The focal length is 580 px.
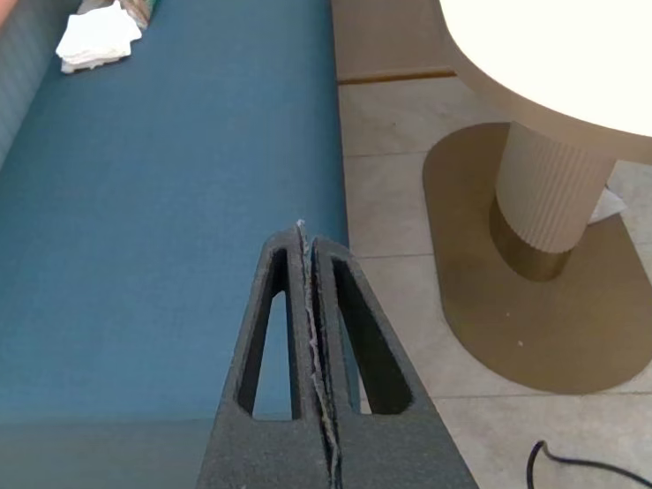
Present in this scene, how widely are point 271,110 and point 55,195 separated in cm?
36.2

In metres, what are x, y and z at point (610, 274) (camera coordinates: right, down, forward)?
(0.548, 0.060, 1.199)

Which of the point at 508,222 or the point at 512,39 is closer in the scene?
the point at 512,39

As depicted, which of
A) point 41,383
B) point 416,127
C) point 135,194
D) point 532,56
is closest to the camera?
point 532,56

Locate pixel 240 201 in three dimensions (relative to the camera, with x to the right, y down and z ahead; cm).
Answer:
(-12.1, -5.9, 79.0)

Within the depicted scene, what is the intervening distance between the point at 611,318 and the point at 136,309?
88.5cm

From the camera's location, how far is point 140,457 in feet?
2.248

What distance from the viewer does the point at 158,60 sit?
3.440 ft

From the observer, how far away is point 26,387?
62.5cm

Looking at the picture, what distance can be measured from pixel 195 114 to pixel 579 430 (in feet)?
2.703

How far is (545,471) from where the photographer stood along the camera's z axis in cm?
95.8

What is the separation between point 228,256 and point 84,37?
65.5 centimetres

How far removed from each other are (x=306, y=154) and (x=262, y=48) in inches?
12.29

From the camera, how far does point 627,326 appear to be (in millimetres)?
1123

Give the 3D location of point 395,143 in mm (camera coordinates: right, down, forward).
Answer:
(167, -251, 1483)

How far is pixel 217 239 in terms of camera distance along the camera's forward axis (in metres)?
0.749

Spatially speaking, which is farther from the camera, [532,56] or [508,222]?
[508,222]

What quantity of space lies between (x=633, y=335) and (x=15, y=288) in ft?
3.439

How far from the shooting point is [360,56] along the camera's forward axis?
170.5cm

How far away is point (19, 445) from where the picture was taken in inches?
26.23

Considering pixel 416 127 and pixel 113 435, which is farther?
pixel 416 127

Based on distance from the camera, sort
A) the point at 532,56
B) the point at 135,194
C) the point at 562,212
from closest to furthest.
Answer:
the point at 532,56 < the point at 135,194 < the point at 562,212

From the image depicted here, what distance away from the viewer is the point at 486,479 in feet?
3.119
